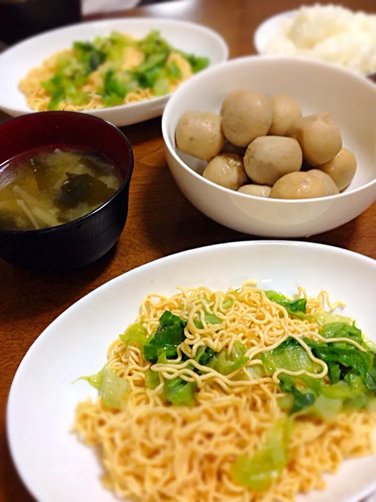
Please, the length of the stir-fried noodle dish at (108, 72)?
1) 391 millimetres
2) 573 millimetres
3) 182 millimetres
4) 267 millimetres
3) 182 millimetres
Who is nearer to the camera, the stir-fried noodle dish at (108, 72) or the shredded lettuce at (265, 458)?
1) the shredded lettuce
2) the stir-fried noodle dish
1) the shredded lettuce
